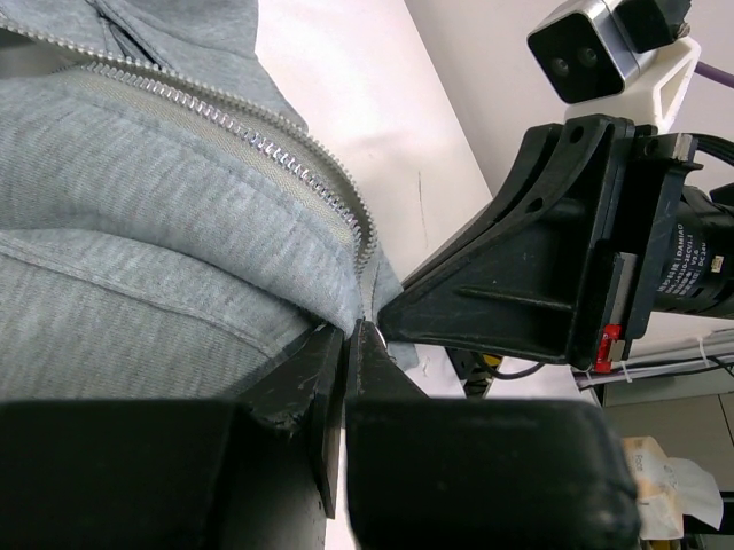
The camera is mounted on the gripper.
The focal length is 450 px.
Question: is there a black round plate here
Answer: no

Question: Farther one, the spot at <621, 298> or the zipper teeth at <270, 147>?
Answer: the spot at <621, 298>

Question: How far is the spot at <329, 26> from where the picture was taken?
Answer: 17.9 inches

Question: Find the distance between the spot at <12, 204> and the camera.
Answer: 4.4 inches

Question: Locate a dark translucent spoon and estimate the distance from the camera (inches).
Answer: I don't see any dark translucent spoon in this image.

